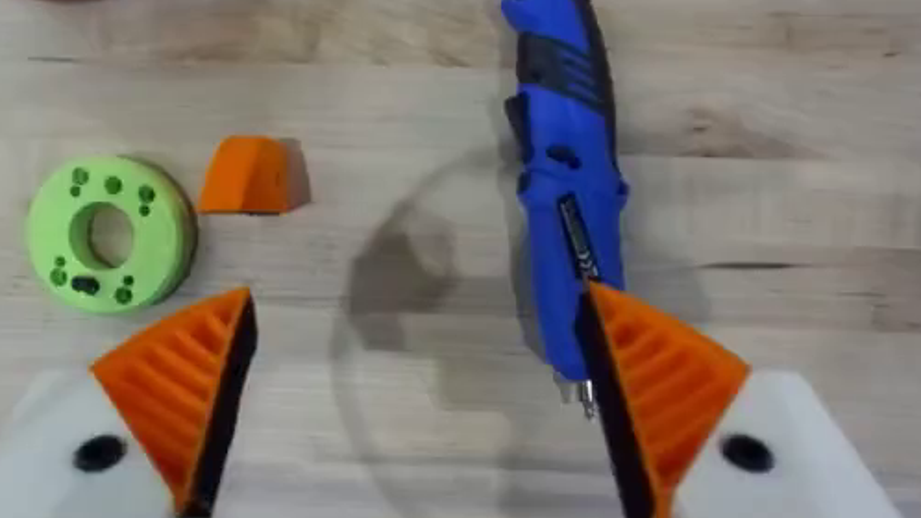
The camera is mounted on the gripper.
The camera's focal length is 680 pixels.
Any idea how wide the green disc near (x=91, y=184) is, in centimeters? ~9.1 centimeters
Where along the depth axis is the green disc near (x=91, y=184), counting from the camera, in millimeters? ~370 millimeters
